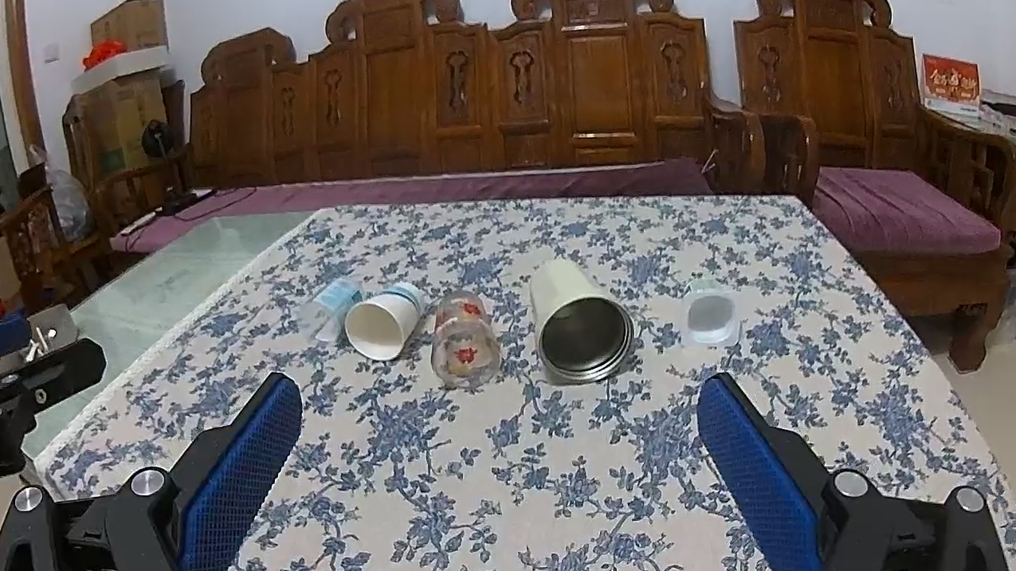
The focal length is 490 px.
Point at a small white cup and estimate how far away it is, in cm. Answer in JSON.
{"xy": [380, 326], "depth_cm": 50.8}
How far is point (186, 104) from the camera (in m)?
1.921
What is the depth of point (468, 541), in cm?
30.2
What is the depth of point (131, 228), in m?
1.471
